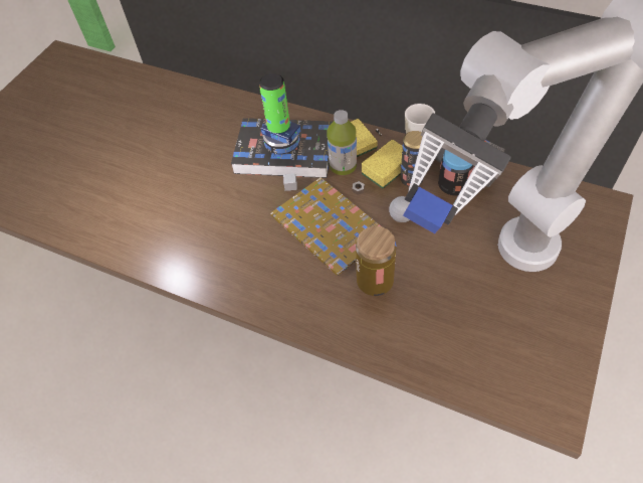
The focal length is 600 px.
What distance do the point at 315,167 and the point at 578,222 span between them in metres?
0.59

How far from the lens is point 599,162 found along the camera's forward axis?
1.68m

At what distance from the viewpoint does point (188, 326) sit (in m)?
1.98

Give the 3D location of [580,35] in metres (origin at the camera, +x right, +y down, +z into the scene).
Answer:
(0.376, -0.298, 0.865)

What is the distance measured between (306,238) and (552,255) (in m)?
0.51

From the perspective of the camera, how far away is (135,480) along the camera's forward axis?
1.71 m

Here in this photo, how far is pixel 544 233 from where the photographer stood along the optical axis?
3.781 feet

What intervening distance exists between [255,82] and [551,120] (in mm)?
957

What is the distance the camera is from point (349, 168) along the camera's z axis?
4.547 ft

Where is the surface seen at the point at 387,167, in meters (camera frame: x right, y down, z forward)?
(0.150, -0.168, 1.355)

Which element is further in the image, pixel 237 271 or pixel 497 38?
pixel 237 271

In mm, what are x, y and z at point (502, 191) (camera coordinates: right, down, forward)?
(409, -112, 1344)

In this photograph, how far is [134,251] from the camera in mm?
1311

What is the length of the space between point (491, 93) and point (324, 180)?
1.871 ft

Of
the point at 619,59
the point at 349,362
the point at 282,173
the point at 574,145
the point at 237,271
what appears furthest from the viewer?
the point at 282,173

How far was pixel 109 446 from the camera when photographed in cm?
176.6

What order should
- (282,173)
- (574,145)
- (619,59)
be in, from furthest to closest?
(282,173) > (574,145) > (619,59)

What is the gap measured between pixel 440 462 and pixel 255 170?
97.1 cm

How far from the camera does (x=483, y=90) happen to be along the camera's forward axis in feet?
2.88

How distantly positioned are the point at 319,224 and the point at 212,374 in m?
0.80

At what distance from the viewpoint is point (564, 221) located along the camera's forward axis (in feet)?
3.63

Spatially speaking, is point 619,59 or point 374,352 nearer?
point 619,59

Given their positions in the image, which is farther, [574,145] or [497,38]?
[574,145]
